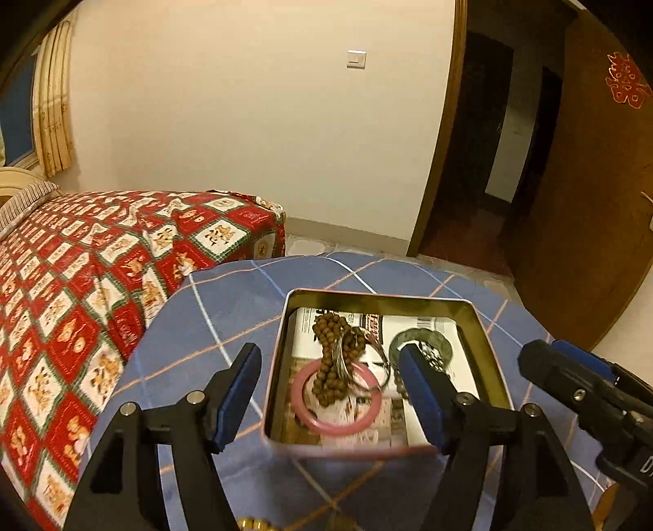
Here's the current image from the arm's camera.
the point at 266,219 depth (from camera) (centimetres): 47.6
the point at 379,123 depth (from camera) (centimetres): 102.5
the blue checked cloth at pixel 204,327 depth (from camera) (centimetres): 23.8
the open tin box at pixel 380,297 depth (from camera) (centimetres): 25.0
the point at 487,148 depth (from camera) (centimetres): 214.5
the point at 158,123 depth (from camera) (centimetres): 112.5
